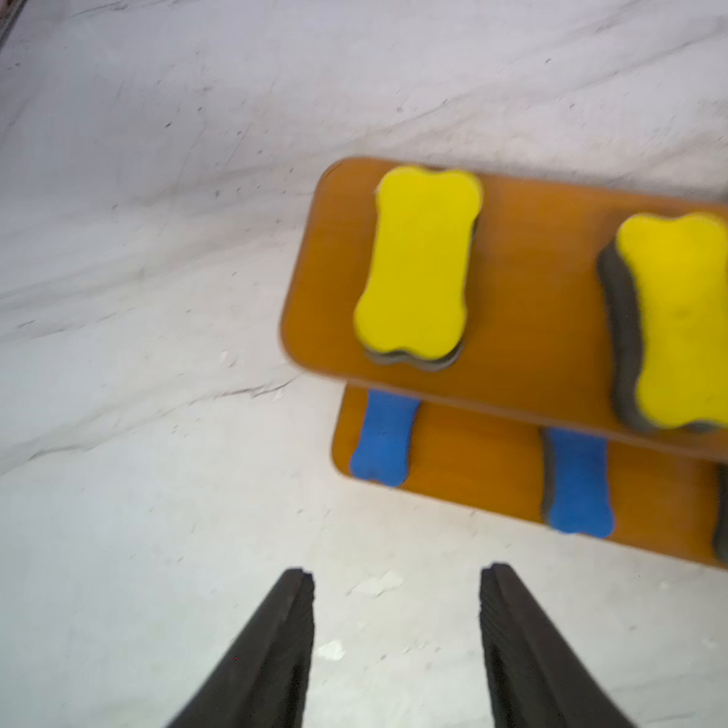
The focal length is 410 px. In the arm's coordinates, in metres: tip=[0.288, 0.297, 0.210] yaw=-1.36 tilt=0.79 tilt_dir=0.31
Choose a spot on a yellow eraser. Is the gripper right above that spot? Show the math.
Yellow eraser: at (409, 309)
Where the gripper would land: (421, 531)
Offset right in the picture ~ 0.002 m
Offset up in the picture ~ 0.079 m
Picture right, in the arm's axes = (cos(yaw), sin(yaw)) = (cos(-1.36), sin(-1.36)) = (0.209, -0.978)
Picture up, in the arm's axes = (-sin(yaw), cos(yaw)) = (0.978, 0.209)
Move = offset right * picture right + offset up * picture up = 0.002 * (0.209, -0.978) + 0.079 * (0.978, 0.209) = (0.078, 0.015) m
New position = tip + move = (0.288, 0.297) + (0.078, 0.015) = (0.366, 0.312) m
Length of the move = sqrt(0.078**2 + 0.015**2) = 0.079 m
Lined up (within 0.02 m)? 0.079 >= 0.02, so no
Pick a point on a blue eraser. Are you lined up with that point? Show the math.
Blue eraser: at (385, 435)
Where the gripper would land: (421, 531)
Offset right in the picture ~ -0.022 m
Offset up in the picture ~ 0.057 m
Picture right, in the arm's axes = (cos(yaw), sin(yaw)) = (cos(-1.36), sin(-1.36)) = (0.209, -0.978)
Picture up, in the arm's axes = (-sin(yaw), cos(yaw)) = (0.978, 0.209)
Move = offset right * picture right + offset up * picture up = -0.022 * (0.209, -0.978) + 0.057 * (0.978, 0.209) = (0.051, 0.033) m
New position = tip + move = (0.288, 0.297) + (0.051, 0.033) = (0.339, 0.330) m
Length of the move = sqrt(0.051**2 + 0.033**2) = 0.061 m
Lined up (within 0.02 m)? 0.061 >= 0.02, so no
